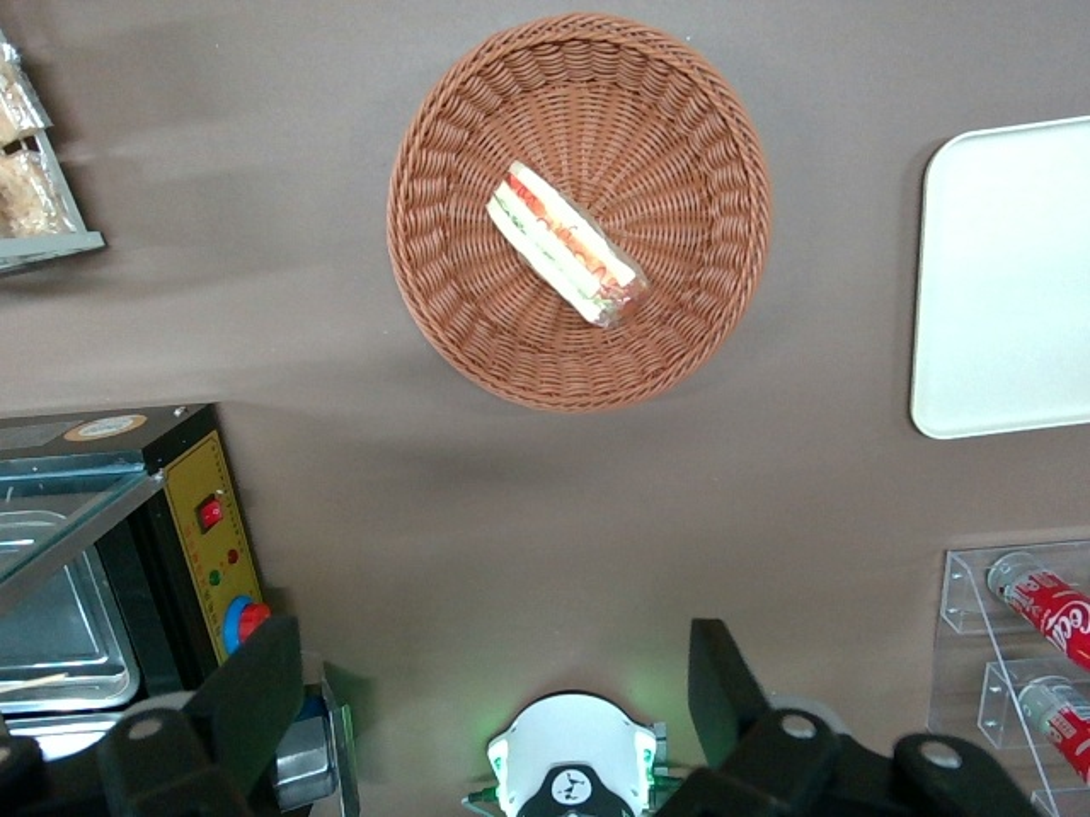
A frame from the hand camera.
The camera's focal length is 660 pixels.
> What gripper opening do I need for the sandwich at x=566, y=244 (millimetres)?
around 52 mm
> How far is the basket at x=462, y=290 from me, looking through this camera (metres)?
around 0.56 m
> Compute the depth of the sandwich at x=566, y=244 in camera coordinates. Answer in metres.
around 0.47 m
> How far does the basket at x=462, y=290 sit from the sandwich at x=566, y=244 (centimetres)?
around 13 cm
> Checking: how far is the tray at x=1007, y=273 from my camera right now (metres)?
around 0.57 m
